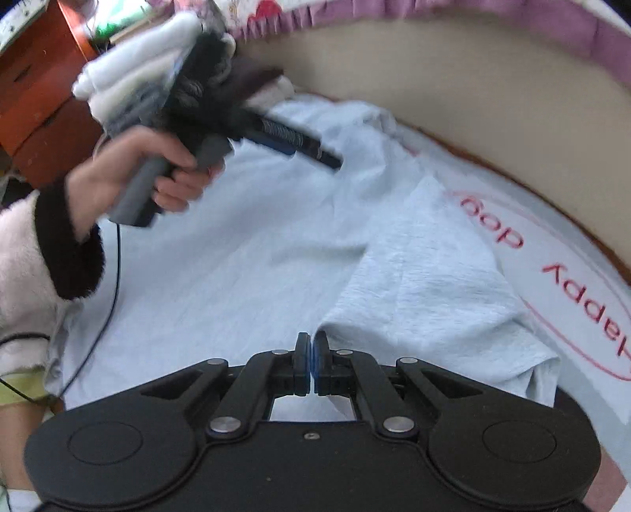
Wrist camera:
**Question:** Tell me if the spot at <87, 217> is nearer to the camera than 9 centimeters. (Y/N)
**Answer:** N

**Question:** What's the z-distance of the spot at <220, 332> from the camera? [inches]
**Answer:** The spot at <220, 332> sits about 9.7 inches away.

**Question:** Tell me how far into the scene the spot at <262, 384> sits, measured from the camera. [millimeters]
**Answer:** About 74 millimeters from the camera.

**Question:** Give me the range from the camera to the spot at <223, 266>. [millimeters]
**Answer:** I'd say 292 millimeters.

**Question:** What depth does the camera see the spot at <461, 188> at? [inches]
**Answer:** It's 10.8 inches away.

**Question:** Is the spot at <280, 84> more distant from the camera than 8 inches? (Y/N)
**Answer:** Y

